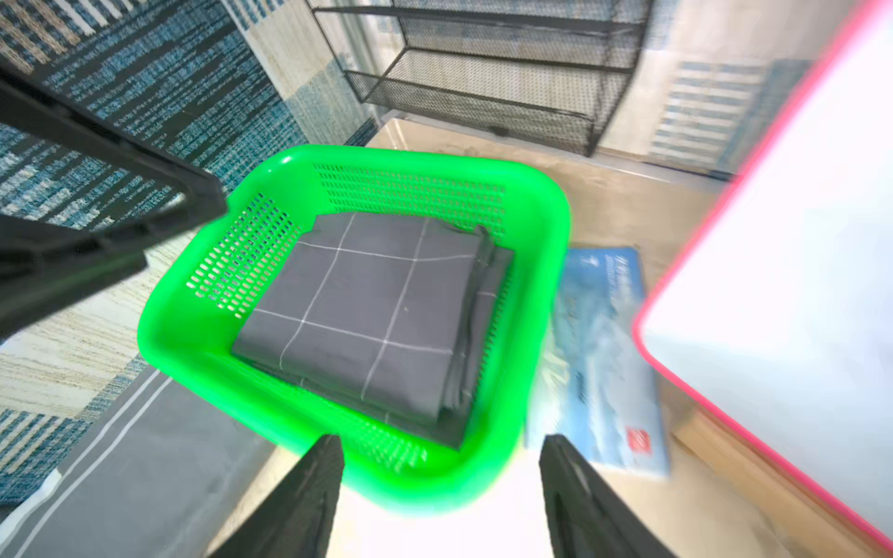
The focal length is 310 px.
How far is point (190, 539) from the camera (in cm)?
26.9
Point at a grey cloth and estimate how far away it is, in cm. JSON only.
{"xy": [367, 324], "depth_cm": 32.9}
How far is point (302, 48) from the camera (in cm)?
45.5
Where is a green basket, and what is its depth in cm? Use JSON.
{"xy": [414, 475], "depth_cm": 19.6}
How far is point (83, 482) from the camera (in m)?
0.320
